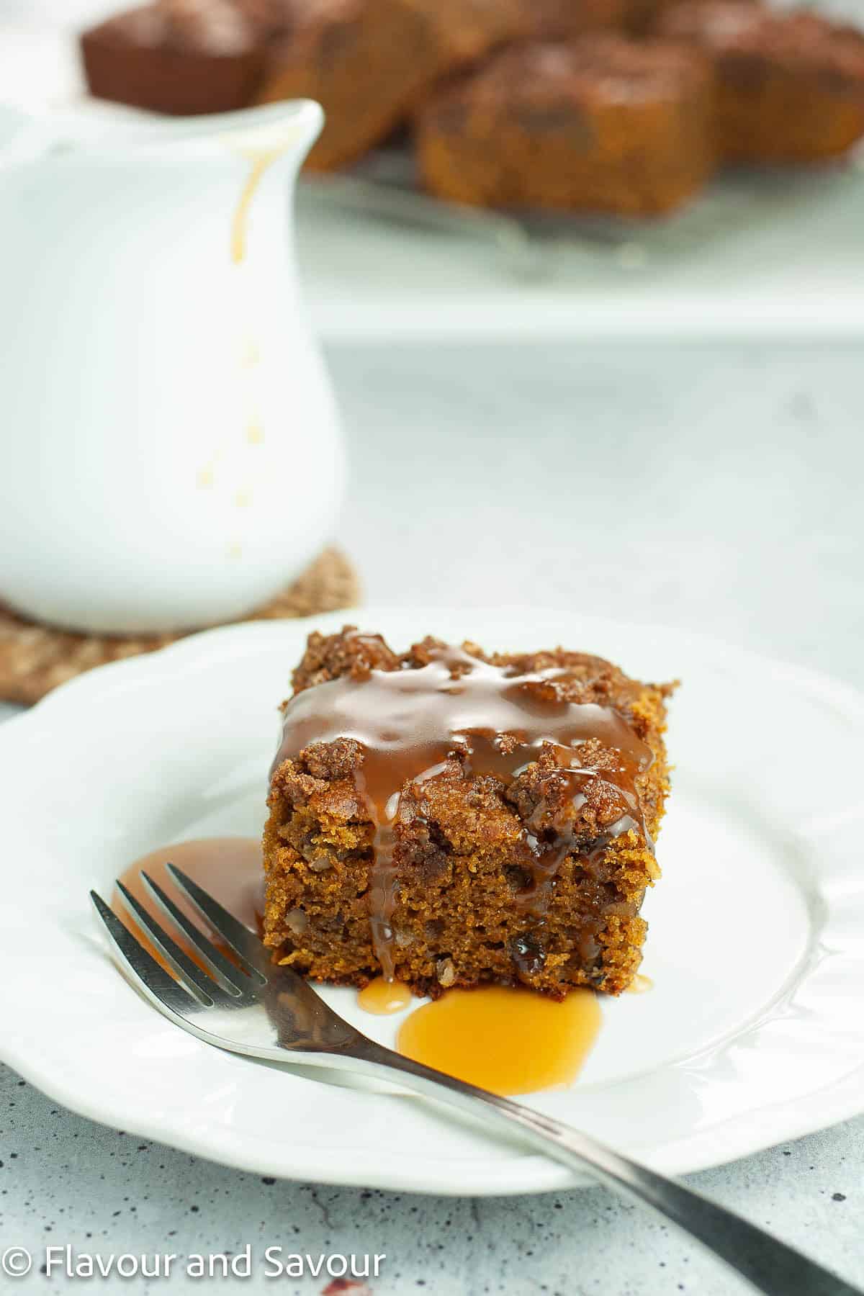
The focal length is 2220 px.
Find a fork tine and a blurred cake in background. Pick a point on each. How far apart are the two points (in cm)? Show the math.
Fork tine: at (173, 950), depth ≈ 33.3 cm
Blurred cake in background: at (573, 129), depth ≈ 59.3 cm
Gap in the image plane ≈ 19.9 cm
Depth gap = 59.3 - 33.3 = 26.0 cm
Distance = √(gap in the image plane² + depth gap²) = √(19.9² + 26.0²) = 32.7 cm
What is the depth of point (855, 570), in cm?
49.1
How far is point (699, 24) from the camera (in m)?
0.66
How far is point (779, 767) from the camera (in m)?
0.38
